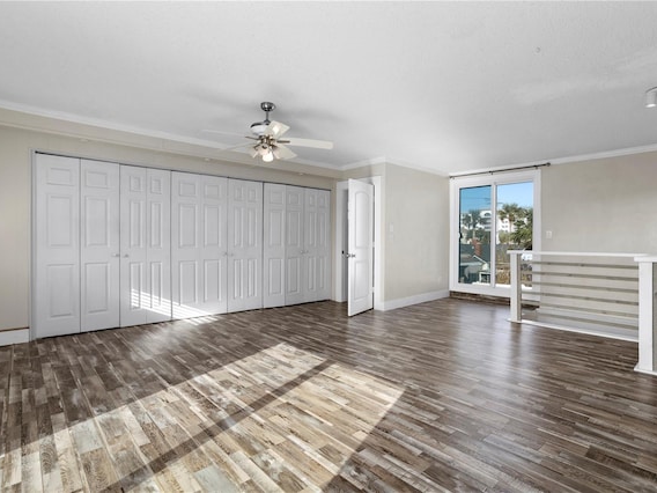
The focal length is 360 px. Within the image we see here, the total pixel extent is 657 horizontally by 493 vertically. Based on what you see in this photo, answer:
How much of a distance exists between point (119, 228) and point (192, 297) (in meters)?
1.35

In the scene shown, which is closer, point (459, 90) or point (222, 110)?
point (459, 90)

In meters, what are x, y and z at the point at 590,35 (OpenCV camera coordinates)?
(1.73, -1.39, 2.33)

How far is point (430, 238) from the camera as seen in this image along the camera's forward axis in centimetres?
694

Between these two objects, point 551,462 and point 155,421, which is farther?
point 155,421

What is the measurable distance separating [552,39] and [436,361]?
9.01ft

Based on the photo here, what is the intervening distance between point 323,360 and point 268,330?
1.38 meters

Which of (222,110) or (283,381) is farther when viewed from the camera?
(222,110)

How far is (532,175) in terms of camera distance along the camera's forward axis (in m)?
6.23

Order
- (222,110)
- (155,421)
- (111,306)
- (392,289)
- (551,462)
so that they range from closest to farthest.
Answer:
(551,462) → (155,421) → (222,110) → (111,306) → (392,289)

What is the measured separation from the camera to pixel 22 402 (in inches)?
103

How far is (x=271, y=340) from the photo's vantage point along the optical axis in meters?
4.19

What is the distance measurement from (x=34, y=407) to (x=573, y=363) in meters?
4.44

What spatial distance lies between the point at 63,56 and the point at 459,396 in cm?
395

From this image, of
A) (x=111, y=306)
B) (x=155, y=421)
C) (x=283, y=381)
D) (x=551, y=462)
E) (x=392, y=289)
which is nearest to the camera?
(x=551, y=462)

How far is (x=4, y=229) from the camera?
157 inches

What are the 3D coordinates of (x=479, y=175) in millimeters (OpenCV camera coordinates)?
(2916, -1372, 6867)

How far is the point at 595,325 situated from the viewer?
5245 millimetres

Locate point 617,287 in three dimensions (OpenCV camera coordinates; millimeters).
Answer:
(4322, 615, 5274)

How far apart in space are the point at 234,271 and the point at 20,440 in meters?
3.65

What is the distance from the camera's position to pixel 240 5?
2.12 meters

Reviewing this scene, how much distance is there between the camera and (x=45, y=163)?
4240 millimetres

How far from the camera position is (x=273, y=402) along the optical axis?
262 centimetres
